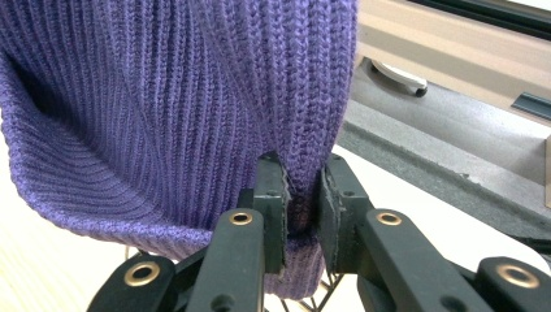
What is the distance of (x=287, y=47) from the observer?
0.07 m

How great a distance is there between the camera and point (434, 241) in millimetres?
360

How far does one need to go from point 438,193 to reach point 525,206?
36.5 centimetres

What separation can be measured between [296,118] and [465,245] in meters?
0.40

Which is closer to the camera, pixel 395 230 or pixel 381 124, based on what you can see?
pixel 395 230

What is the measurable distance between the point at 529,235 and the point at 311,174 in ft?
4.67

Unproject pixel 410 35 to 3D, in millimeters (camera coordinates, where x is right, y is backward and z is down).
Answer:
(562, -1169, -500)

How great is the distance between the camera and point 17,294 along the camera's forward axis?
0.911ft

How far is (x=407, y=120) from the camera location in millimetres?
1531

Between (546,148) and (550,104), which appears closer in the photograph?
(550,104)

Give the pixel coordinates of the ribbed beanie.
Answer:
(195, 98)

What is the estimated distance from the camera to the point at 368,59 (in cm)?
198.2

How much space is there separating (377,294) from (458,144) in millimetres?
1634

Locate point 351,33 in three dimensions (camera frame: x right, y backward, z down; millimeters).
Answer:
(18, -66, -29)

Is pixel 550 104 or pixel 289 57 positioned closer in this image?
pixel 289 57

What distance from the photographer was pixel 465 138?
1463 millimetres

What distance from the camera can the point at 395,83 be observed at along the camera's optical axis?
1.78 metres

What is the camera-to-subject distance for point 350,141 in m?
1.39
